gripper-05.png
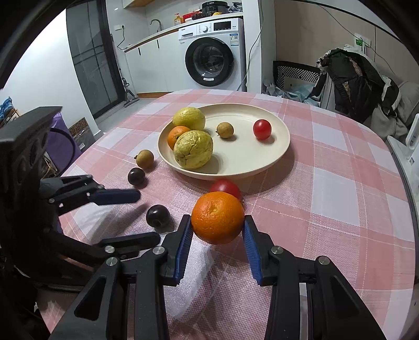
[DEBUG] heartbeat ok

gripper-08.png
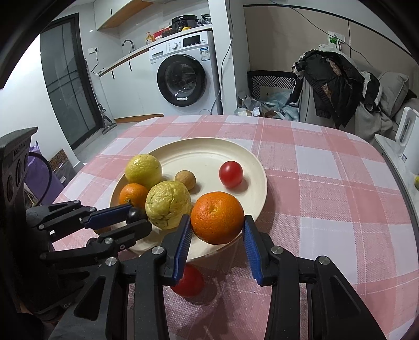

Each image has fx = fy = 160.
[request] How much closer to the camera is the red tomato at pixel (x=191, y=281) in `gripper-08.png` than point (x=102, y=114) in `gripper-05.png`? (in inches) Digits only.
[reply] 74.2
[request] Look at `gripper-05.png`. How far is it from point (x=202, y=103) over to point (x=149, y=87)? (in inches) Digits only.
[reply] 94.5
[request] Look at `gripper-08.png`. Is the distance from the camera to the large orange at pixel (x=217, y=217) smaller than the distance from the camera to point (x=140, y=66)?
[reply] yes
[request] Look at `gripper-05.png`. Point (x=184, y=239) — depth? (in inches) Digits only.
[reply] 3.6
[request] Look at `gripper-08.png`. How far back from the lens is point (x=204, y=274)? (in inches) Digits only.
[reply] 5.1
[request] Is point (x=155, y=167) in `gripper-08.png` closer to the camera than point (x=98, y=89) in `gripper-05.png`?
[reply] yes
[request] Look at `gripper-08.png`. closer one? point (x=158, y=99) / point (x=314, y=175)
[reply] point (x=314, y=175)
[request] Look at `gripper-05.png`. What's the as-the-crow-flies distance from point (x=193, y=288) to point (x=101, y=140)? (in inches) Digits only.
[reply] 15.6
